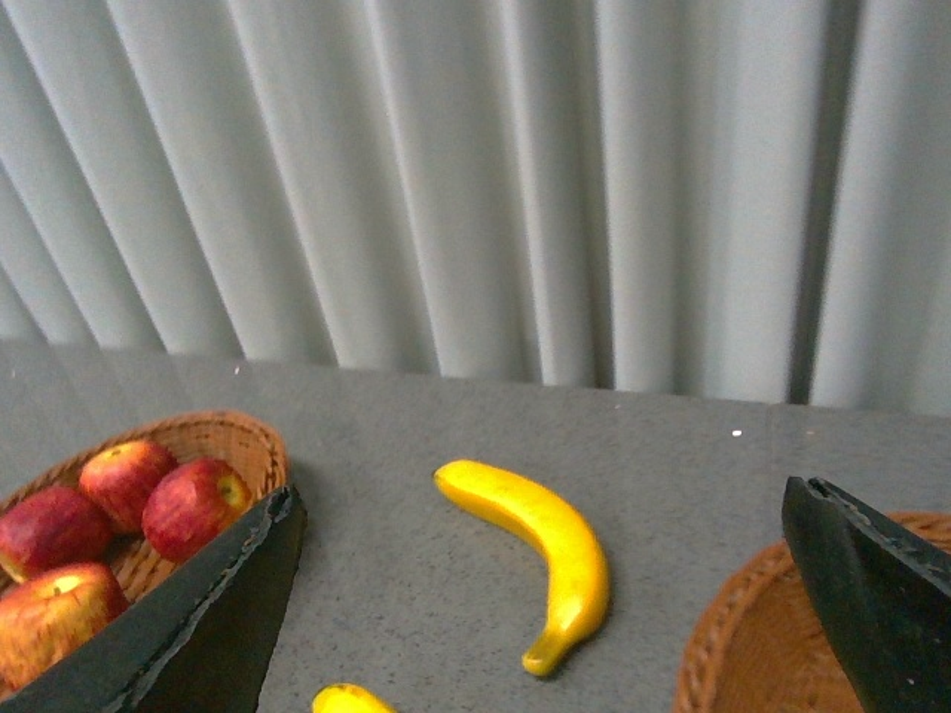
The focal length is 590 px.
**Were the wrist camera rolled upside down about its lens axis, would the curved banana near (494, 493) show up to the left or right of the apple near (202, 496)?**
left

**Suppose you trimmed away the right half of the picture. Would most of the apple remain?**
yes

